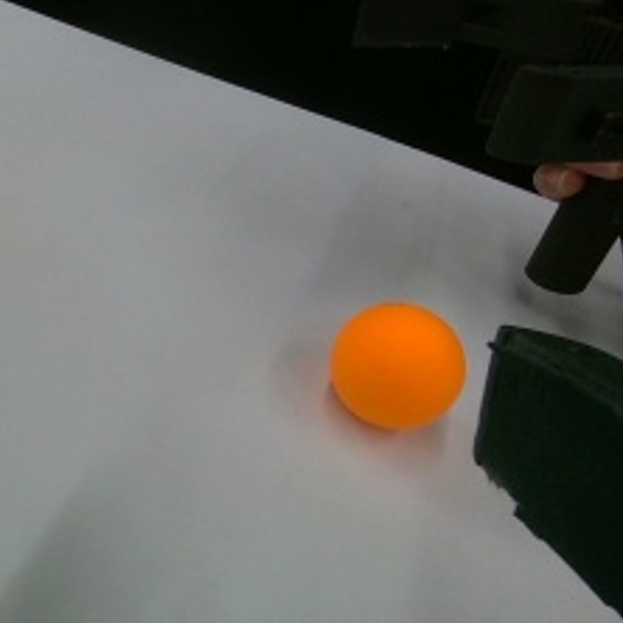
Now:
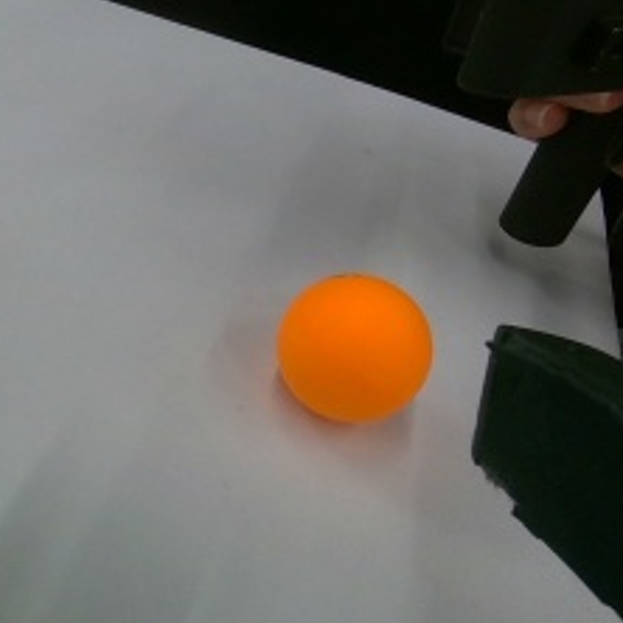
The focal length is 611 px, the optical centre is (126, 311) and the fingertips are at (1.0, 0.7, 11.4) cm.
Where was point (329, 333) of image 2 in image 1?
[378, 350]
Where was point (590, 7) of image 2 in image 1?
[591, 97]
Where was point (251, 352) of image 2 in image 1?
[305, 369]
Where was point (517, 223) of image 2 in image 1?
[541, 272]
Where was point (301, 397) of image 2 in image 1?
[352, 407]
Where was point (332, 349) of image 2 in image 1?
[380, 363]
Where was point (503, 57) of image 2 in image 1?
[525, 129]
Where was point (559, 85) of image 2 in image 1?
[569, 156]
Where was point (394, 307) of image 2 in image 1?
[433, 331]
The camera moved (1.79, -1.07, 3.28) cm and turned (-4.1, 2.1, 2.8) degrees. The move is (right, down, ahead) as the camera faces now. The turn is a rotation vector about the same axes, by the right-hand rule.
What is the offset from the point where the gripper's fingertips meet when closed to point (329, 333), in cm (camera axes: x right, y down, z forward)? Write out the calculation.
Same point in image 1: (378, 350)
Lens distortion: small
Without the rotation = (378, 350) rotated by (4.1, -2.1, -2.8) degrees = (352, 294)
Parallax in y = 294 - 333 = -39 px
Pixels from centre = 294 - 311 = -17 px
Depth = (focal length * move down - pixels from centre * move ahead) / parallax = (611 * (-1.07) - (-17) * 3.28) / (-39) = (-653.77 - (-55.76)) / (-39) = -598.01 / (-39) = 15.3 cm
Right of the camera = (x - centre x) * depth / focal length = (329 - 126) * 15.3 / 611 = 5.1 cm
Down from the camera = (y - centre y) * depth / focal length = (333 - 311) * 15.3 / 611 = 0.6 cm
Offset = (right, down, depth) - fingertips = (5.1, 0.6, 15.3) - (1.0, 0.7, 11.4) = (4.1, -0.1, 3.9) cm
If I closed now, would that point be between the fingertips? no
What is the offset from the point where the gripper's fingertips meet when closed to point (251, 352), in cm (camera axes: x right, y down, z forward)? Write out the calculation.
Same point in image 1: (305, 369)
Lens distortion: small
Without the rotation = (305, 369) rotated by (4.1, -2.1, -2.8) degrees = (282, 317)
Parallax in y = 317 - 352 = -35 px
Pixels from centre = 317 - 311 = 6 px
Depth = (focal length * move down - pixels from centre * move ahead) / parallax = (611 * (-1.07) - 6 * 3.28) / (-35) = (-653.77 - 19.68) / (-35) = -673.45 / (-35) = 19.2 cm
Right of the camera = (x - centre x) * depth / focal length = (251 - 126) * 19.2 / 611 = 3.9 cm
Down from the camera = (y - centre y) * depth / focal length = (352 - 311) * 19.2 / 611 = 1.3 cm
Offset = (right, down, depth) - fingertips = (3.9, 1.3, 19.2) - (1.0, 0.7, 11.4) = (2.9, 0.6, 7.8) cm
If I closed now, would that point be between the fingertips? no
